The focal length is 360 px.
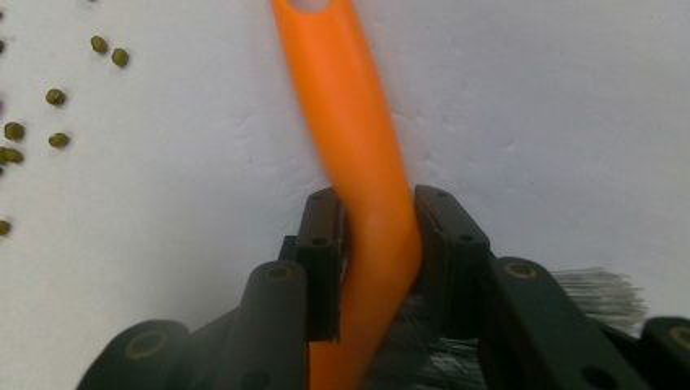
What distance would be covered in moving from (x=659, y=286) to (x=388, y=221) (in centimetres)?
8.7

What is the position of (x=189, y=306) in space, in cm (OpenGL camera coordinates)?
(-4.8, -3.5, -10.9)

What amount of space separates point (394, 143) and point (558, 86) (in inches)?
2.49

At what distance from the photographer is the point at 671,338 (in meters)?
0.054

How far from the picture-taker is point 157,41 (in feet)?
0.386

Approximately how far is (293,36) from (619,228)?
0.357ft

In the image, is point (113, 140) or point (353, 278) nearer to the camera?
point (353, 278)

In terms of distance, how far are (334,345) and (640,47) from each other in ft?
0.420

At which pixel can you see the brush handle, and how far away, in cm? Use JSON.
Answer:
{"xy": [366, 155], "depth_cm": 8.3}

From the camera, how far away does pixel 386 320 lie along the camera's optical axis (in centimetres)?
8.4

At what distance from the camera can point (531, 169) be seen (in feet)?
0.355

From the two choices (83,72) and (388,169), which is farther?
(83,72)

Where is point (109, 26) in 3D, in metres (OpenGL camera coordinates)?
(-0.079, 0.057, -0.119)

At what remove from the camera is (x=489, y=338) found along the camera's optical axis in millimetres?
69

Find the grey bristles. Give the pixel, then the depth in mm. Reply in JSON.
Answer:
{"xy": [602, 288], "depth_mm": 104}

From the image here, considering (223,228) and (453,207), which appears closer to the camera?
(453,207)

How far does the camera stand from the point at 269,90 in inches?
4.49

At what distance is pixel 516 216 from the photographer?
0.107 meters

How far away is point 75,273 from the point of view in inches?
4.40
